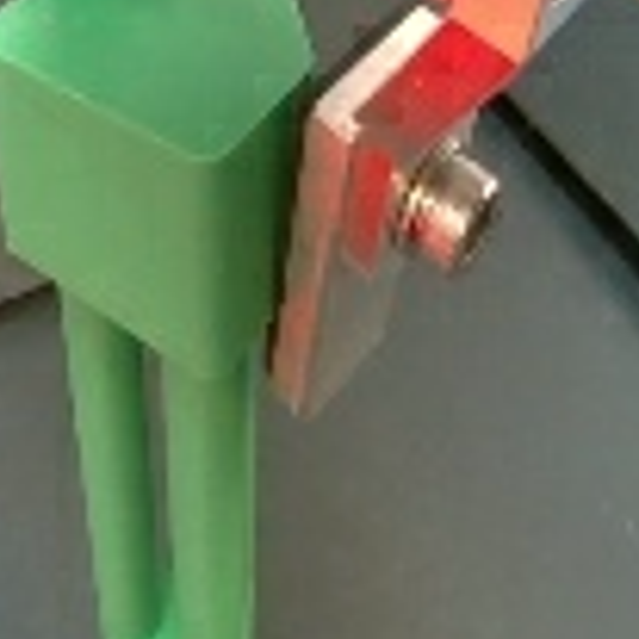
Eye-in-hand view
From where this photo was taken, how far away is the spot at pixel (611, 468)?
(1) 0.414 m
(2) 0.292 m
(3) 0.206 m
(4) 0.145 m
(2) 0.292 m
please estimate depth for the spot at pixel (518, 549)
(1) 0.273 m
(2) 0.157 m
(1) 0.273 m
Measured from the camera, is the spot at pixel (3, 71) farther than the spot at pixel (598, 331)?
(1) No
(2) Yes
(1) No
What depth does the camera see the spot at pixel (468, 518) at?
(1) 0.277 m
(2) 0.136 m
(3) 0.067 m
(1) 0.277 m
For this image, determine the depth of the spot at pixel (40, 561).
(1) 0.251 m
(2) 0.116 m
(1) 0.251 m
